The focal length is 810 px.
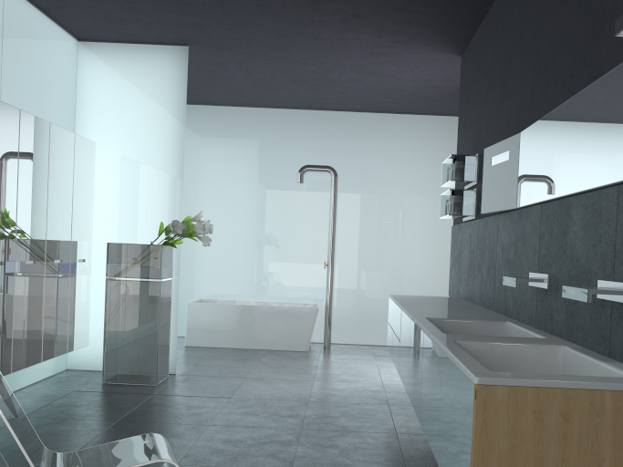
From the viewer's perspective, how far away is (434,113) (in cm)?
1302

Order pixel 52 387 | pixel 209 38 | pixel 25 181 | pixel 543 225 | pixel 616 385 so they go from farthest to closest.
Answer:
pixel 209 38
pixel 52 387
pixel 25 181
pixel 543 225
pixel 616 385

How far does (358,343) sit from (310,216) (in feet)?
7.24

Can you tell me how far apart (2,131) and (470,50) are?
4.74 meters

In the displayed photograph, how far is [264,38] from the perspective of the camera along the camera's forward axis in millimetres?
8966

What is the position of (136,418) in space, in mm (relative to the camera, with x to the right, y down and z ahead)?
(-1504, 1589, 6944)

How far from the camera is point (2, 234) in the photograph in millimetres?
6609

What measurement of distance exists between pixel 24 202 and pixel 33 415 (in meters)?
1.81

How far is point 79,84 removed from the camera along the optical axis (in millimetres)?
9461

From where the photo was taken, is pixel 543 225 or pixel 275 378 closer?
pixel 543 225

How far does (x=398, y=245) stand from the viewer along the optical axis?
42.9 feet

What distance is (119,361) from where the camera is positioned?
28.1 feet

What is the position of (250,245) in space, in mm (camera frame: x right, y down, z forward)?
(-989, 204, 13188)

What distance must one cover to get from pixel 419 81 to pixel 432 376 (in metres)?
7.18

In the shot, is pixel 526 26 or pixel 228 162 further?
pixel 228 162

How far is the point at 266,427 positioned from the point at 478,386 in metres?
4.20

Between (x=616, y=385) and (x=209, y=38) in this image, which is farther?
(x=209, y=38)

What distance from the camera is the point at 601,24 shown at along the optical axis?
13.2ft

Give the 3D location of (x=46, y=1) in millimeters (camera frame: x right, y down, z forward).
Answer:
(-2541, -2228, 8020)

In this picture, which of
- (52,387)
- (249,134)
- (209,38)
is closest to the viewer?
(52,387)

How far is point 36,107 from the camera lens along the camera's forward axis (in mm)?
8285

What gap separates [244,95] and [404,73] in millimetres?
2990

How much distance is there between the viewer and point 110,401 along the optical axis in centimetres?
763
